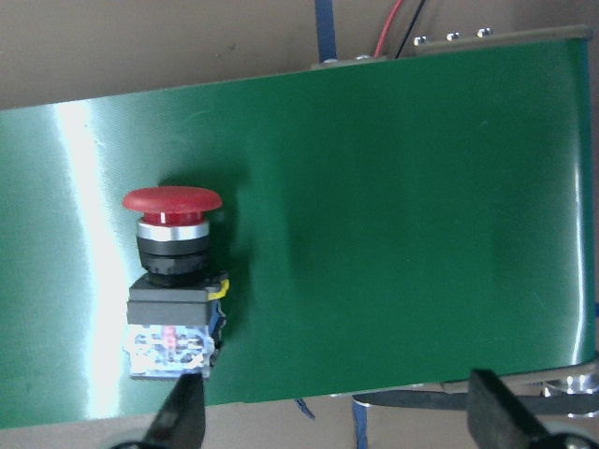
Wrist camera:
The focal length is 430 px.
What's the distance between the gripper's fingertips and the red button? About 0.094 m.
